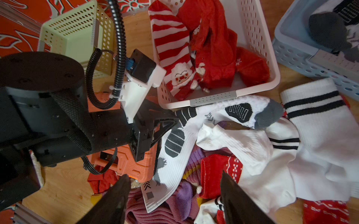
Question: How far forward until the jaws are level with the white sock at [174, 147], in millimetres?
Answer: Approximately 151 millimetres.

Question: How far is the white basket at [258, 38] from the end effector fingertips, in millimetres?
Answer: 265 millimetres away.

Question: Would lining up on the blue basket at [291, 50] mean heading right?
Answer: Yes

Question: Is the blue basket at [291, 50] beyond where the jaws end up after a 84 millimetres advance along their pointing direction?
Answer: Yes

